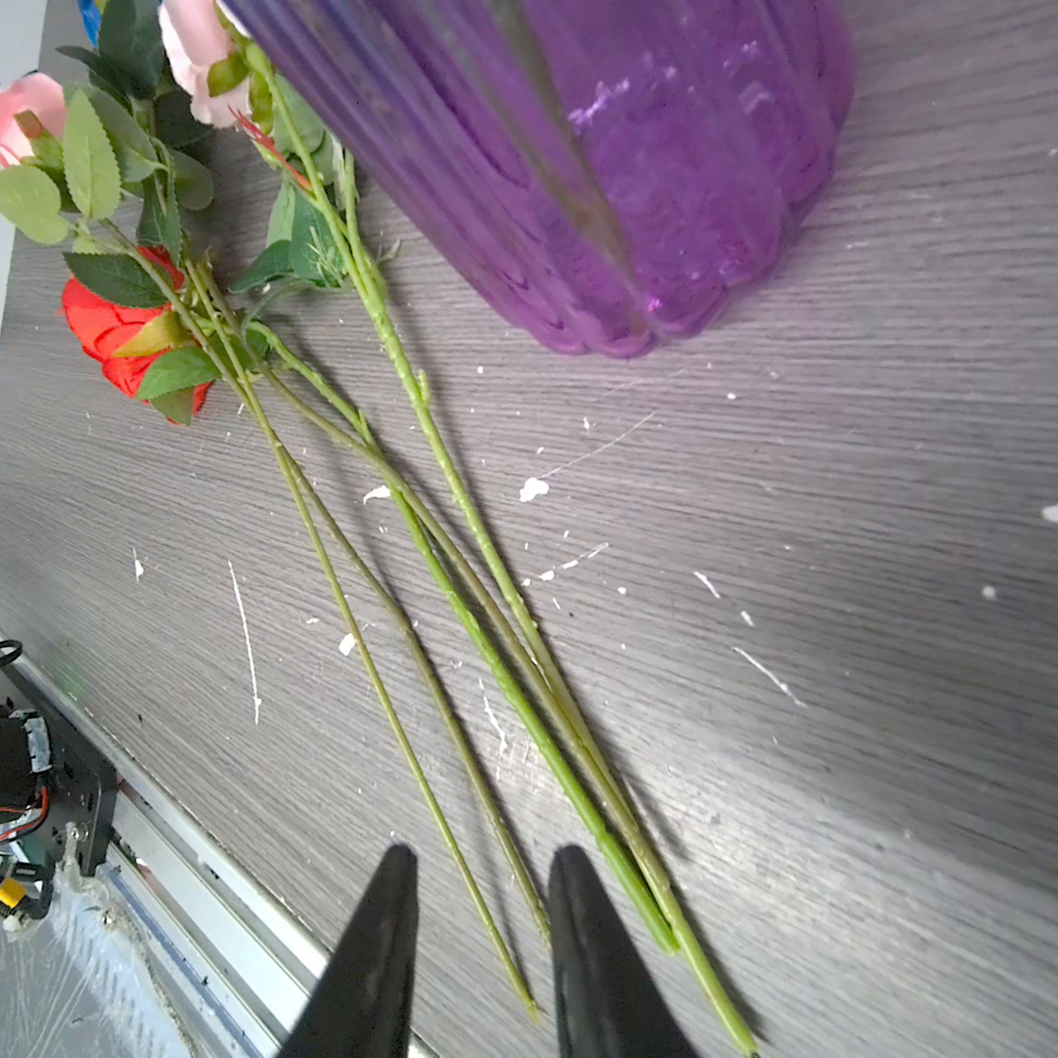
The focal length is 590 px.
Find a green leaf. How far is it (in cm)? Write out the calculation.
Position in the image: (22, 189)
Opposite edges: (0, 170), (65, 235)
Size in the image = √((65 − 0)² + (235 − 170)²) = 92 px
Physical size ≈ 4.9 cm
Distance = focal length × physical size ÷ size in the image = 590 × 4.9 ÷ 92 = 31.4 cm
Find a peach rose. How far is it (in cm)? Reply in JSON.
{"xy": [33, 93], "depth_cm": 31.0}
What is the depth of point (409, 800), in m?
0.23
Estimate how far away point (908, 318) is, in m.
0.15
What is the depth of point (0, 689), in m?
0.45
